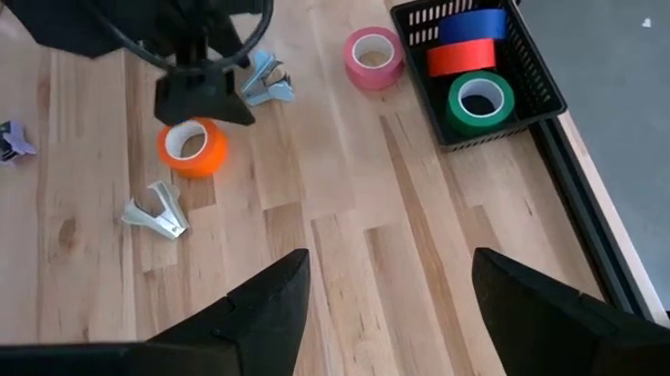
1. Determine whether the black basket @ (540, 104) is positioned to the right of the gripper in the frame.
yep
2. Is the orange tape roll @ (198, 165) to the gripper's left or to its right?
left
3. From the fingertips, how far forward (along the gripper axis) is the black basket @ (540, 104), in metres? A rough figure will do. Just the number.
0.24
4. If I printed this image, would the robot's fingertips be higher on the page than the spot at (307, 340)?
yep
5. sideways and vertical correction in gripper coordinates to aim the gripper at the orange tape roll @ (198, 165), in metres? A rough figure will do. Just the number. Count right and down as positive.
-0.17, 0.03
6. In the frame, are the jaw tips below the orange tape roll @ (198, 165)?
yep
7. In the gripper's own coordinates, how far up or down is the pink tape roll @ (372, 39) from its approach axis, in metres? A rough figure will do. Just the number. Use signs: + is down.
-0.08
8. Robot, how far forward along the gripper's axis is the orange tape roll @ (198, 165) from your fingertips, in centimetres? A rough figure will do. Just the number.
24
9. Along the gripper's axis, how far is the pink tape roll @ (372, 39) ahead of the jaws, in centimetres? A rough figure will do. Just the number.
32
